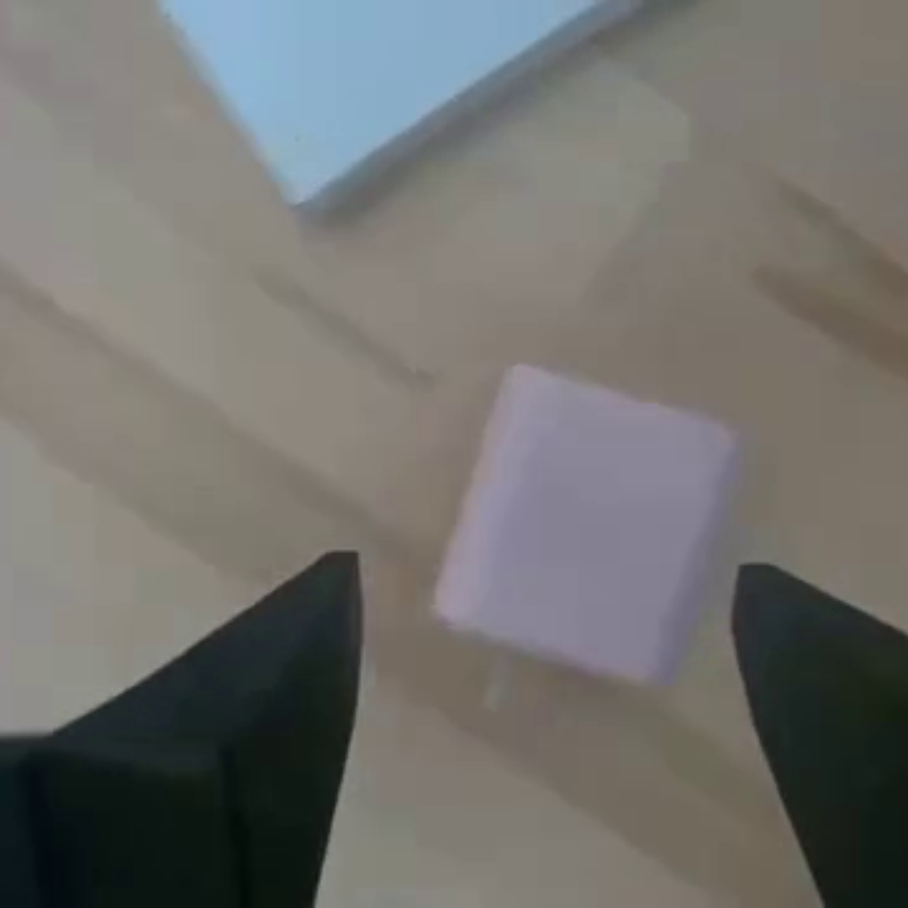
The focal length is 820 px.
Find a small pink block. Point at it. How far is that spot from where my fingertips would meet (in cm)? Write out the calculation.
Where the fingertips would meet: pixel (575, 590), depth ≈ 10.9 cm
Small pink block: pixel (593, 505), depth ≈ 13.1 cm
Ahead = object depth - fingertip depth = 13.1 - 10.9 = 2.2 cm
Right of the fingertips ≈ 0.5 cm
Down from the fingertips ≈ -1.0 cm
Total distance = √(ahead² + right² + down²) = √(2.2² + 0.5² + (-1.0)²) = 2.5 cm
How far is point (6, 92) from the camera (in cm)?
14.8
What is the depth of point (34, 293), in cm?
15.3
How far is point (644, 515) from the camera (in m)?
0.130
